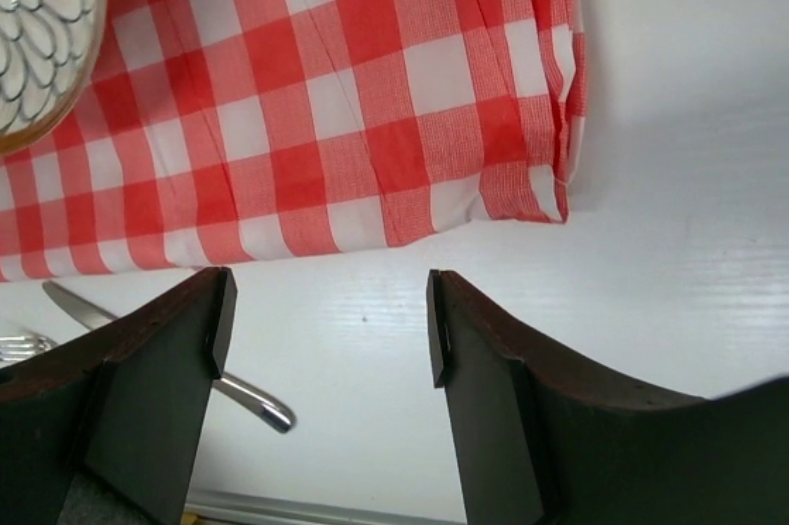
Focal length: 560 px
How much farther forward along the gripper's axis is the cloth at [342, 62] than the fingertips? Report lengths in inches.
5.9

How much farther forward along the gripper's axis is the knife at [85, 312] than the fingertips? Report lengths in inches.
4.9

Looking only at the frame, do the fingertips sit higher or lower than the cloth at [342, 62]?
lower

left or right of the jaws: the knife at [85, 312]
left

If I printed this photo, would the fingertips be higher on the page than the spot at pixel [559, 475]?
yes

